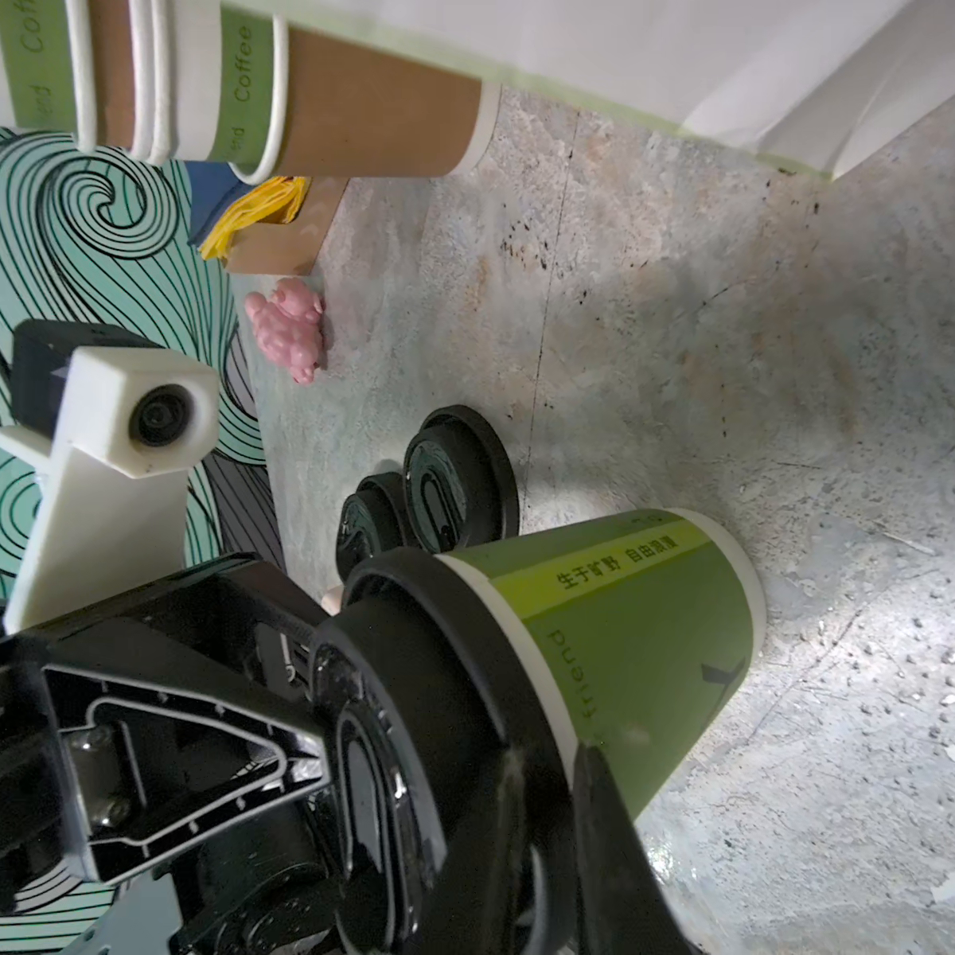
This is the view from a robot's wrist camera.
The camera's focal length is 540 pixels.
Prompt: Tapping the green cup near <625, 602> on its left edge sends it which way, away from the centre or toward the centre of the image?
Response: Away from the centre

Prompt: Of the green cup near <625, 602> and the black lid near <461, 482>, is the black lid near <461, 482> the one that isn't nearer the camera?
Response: Yes

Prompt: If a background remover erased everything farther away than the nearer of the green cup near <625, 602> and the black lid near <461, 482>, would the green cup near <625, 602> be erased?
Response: No

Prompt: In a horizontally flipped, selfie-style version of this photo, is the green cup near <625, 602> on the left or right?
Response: Left

